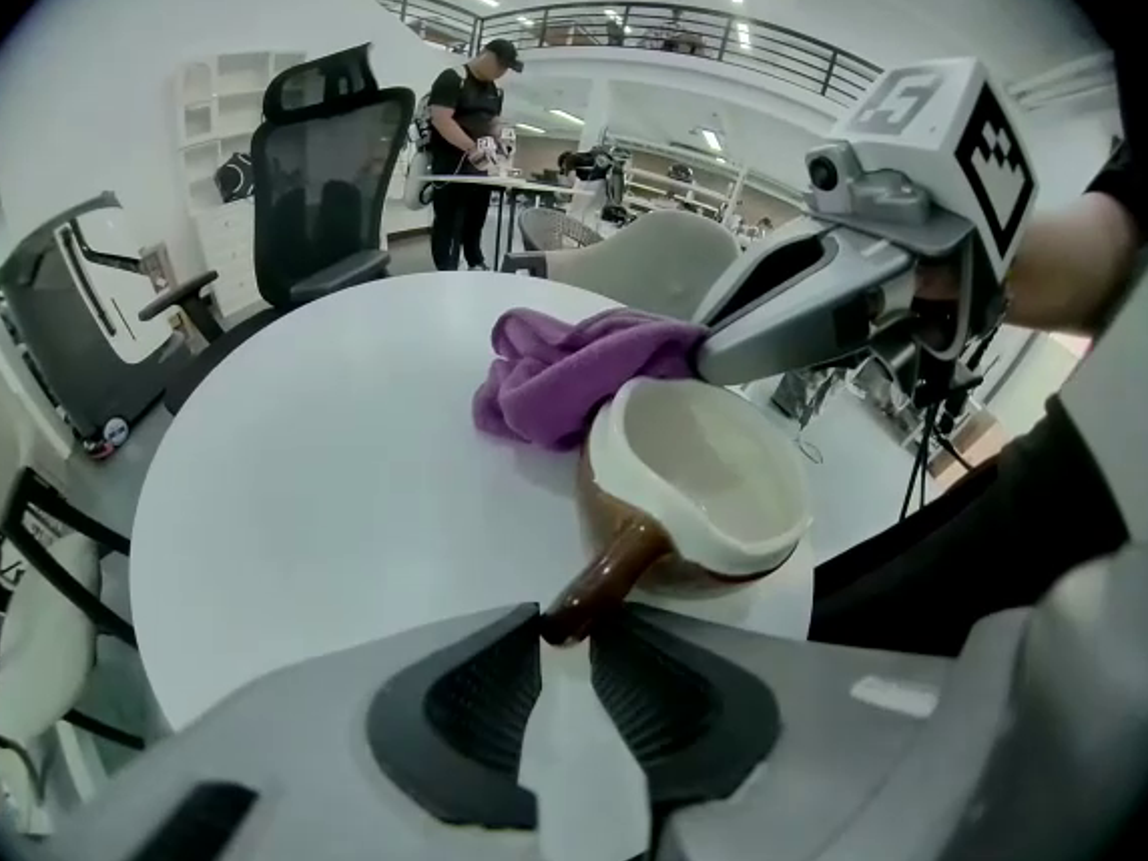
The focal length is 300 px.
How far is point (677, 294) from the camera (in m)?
0.628
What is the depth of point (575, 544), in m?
0.163
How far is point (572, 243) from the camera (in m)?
1.015
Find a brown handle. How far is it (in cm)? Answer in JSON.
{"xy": [639, 544], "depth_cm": 9.7}
